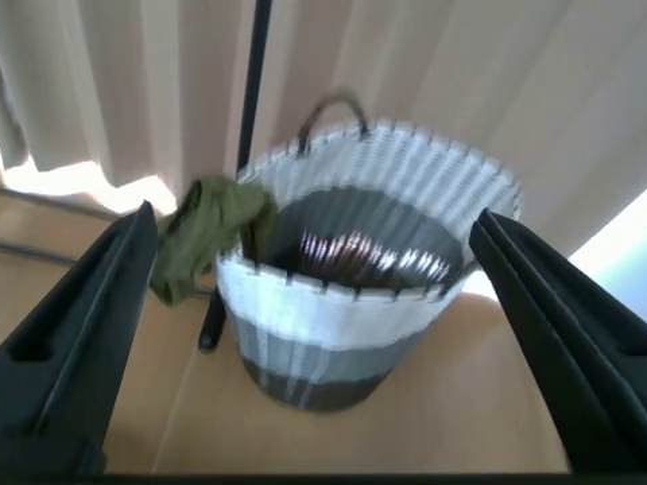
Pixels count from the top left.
What is the direct line distance between point (318, 318) and point (392, 348)? (in inches) No need to be exact. Reply in plain English. It's about 6 inches.
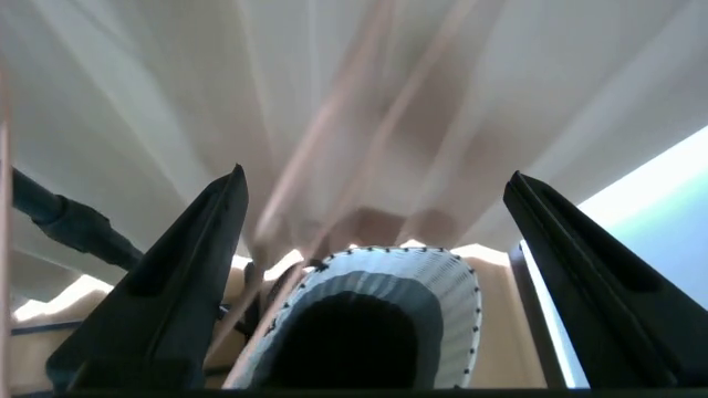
What is the direct line distance between point (44, 328) and point (589, 118)? (in inches) No need to be exact. Reply in plain English. It's about 53 inches.
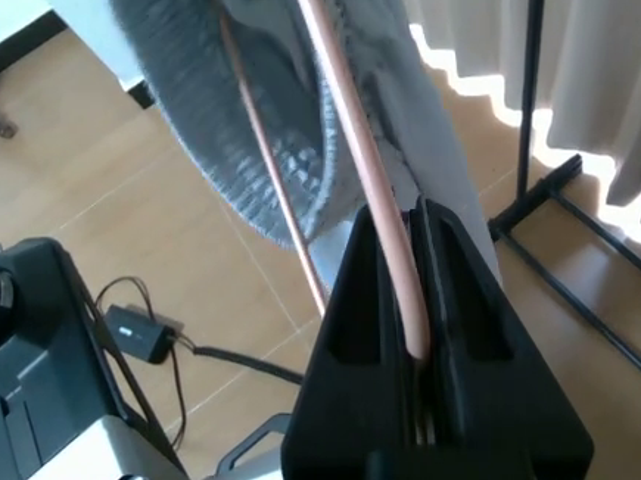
What is the direct line distance between point (619, 323) and point (579, 100)? (in inches) No need to be exact. Reply in plain English. It's about 19 inches.
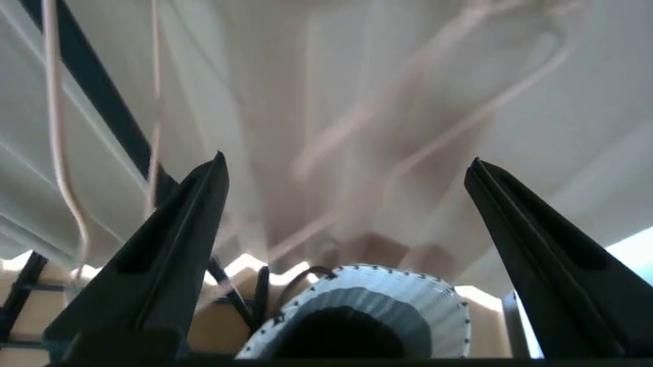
What is the direct line distance between point (603, 182) and point (492, 57)? (in inches) No need to be exact. Reply in plain English. It's about 15 inches.
